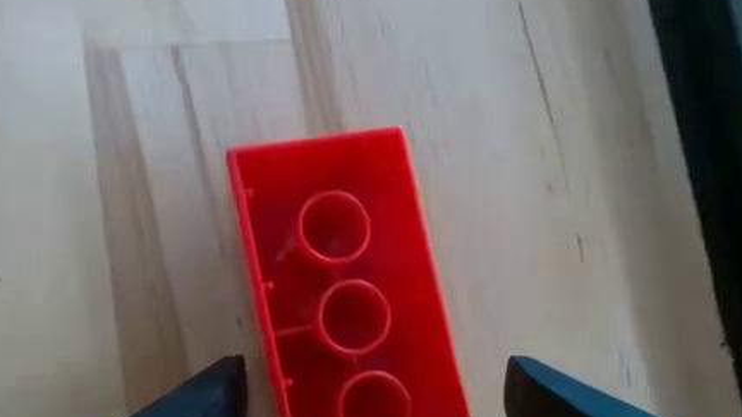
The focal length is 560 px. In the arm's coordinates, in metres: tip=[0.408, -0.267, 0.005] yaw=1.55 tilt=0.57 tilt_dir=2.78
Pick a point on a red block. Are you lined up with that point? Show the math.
Red block: at (356, 325)
Going straight down, the gripper lands at: (382, 379)
Error right in the picture ≈ -0.009 m
Error up in the picture ≈ 0.009 m
Picture right, in the arm's axes = (cos(yaw), sin(yaw)) = (cos(1.55), sin(1.55)) = (0.021, 1.000)
Picture up, in the arm's axes = (-sin(yaw), cos(yaw)) = (-1.000, 0.021)
Move = error right × picture right + error up × picture up = -0.009 × (0.021, 1.000) + 0.009 × (-1.000, 0.021) = (-0.009, -0.009) m
New position = tip + move = (0.408, -0.267) + (-0.009, -0.009) = (0.399, -0.276) m
Length of the move = √((-0.009)² + (-0.009)²) = 0.013 m
Lined up (within 0.02 m)? 0.013 < 0.02, so yes
